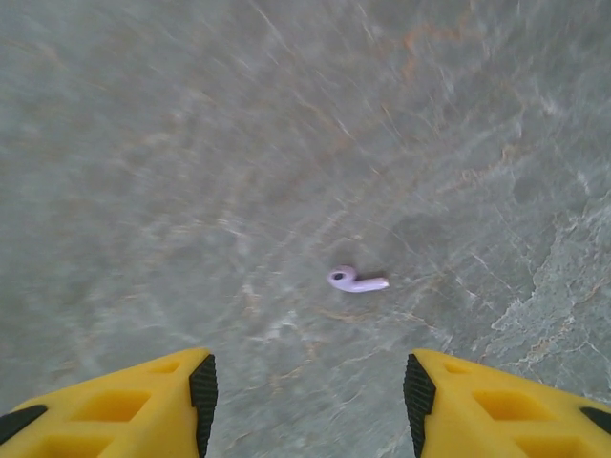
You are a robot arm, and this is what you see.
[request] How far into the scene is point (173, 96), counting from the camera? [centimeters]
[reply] Point (173, 96) sits about 25.0 centimeters away.
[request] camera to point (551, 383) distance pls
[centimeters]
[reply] The depth is 18.6 centimeters.
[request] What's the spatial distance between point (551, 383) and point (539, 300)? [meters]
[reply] It's about 0.042 meters.
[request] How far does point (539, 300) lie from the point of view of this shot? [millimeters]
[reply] It's 188 millimeters away.
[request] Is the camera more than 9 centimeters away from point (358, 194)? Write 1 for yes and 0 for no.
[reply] 1
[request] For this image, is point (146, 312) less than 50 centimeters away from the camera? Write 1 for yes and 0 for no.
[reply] 1
